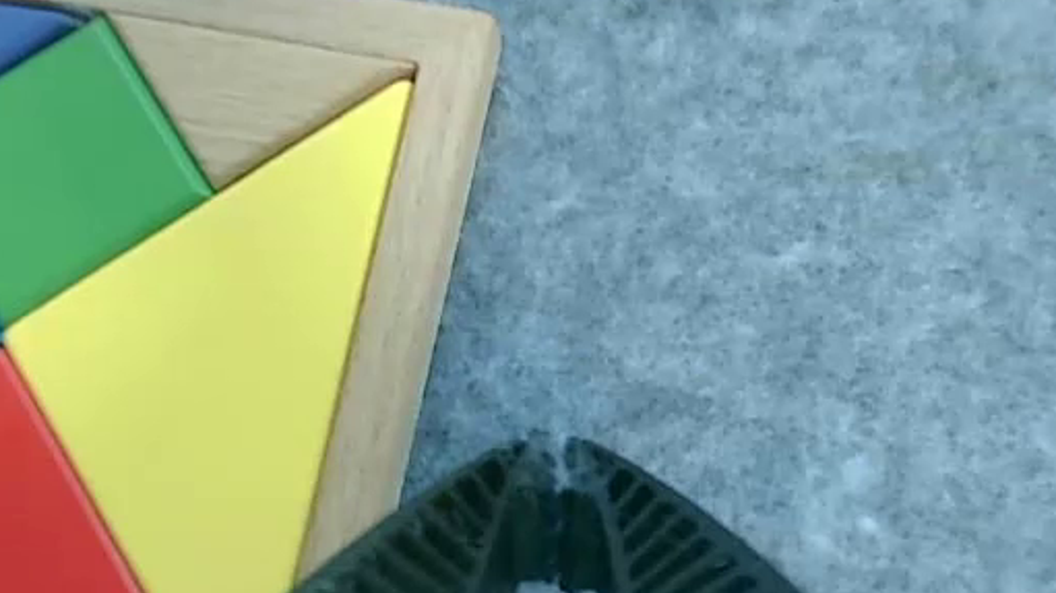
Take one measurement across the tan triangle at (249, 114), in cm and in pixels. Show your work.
Actual span ≈ 2.1 cm
Edges: (240, 174), (263, 37)
Span in the image = √((263 - 240)² + (174 - 37)²) = 139 px
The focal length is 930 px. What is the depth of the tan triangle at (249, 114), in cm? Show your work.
Depth = focal length × actual span / span in the image = 930 × 2.1 / 139 = 14.1 cm
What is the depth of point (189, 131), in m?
0.138
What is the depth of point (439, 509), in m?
0.109
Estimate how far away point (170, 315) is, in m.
0.132
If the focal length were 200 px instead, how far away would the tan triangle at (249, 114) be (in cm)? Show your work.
Depth = focal length × actual span / span in the image = 200 × 2.1 / 139 = 3.0 cm
